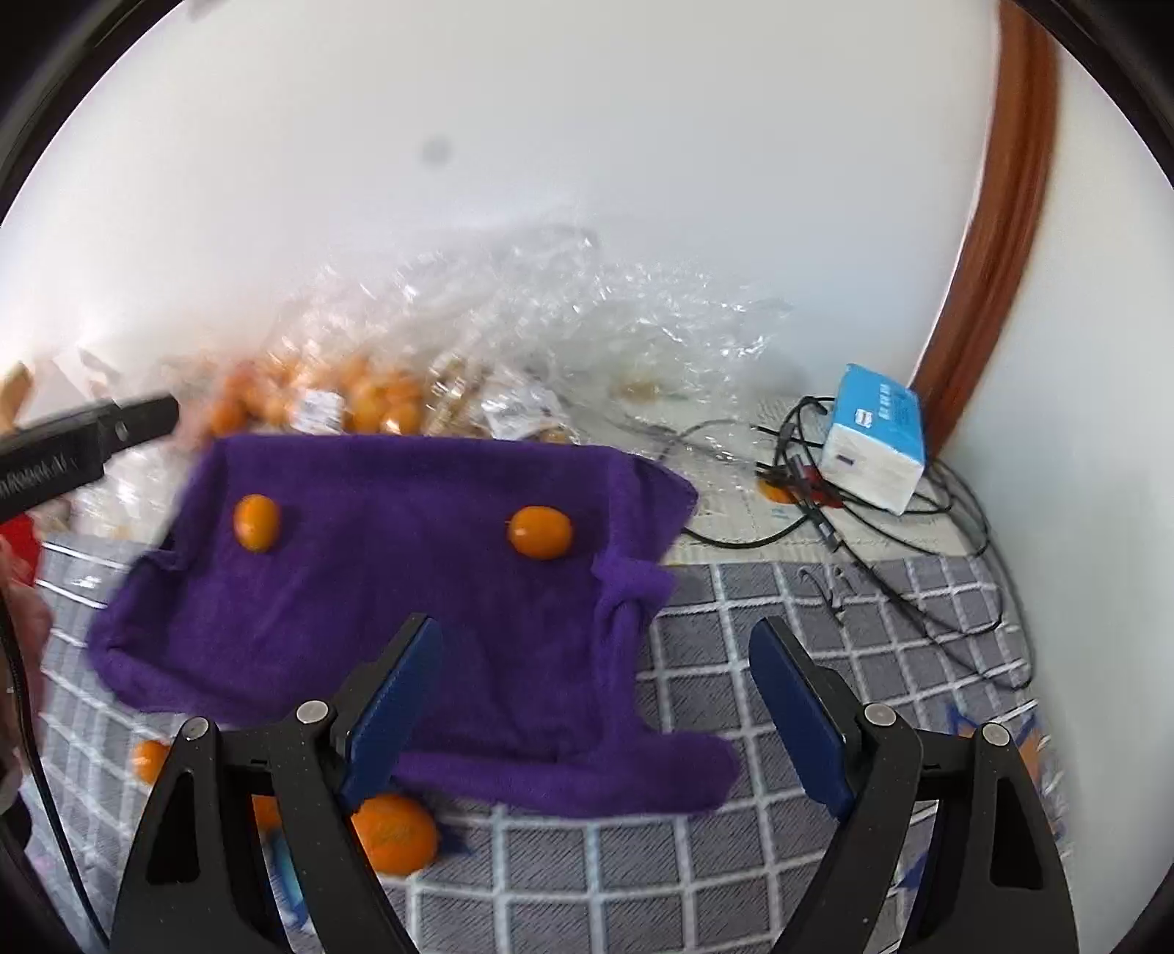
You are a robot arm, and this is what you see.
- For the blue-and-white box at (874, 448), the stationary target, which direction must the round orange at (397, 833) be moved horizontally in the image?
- right
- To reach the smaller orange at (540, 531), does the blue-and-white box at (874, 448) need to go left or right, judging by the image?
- left
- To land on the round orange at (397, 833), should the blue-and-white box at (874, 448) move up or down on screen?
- down
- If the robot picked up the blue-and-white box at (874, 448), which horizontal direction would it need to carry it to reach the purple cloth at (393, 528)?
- left
